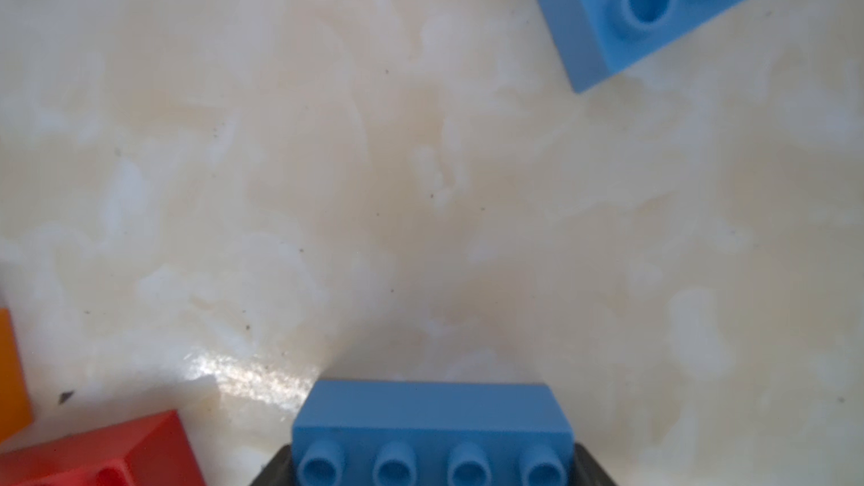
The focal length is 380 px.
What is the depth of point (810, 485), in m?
0.11
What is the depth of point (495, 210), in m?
0.10
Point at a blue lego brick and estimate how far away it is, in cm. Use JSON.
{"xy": [433, 468], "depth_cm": 8.5}
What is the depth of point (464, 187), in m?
0.10
